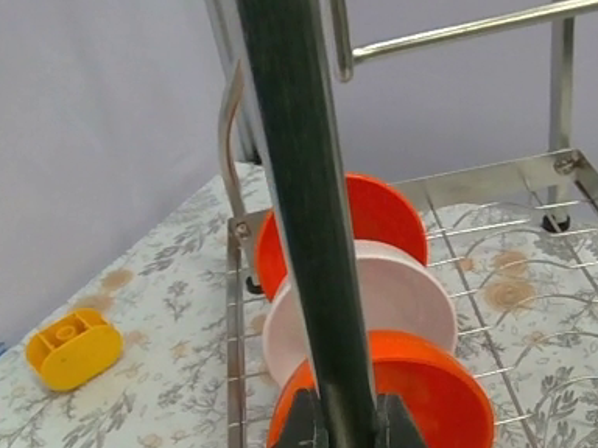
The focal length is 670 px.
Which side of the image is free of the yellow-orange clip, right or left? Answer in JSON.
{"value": "right"}
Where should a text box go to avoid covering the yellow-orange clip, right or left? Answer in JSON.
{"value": "right"}
